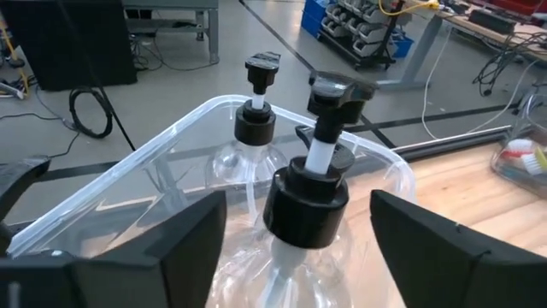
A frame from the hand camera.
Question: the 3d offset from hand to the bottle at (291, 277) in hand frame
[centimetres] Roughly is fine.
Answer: left 0, down 3, back 0

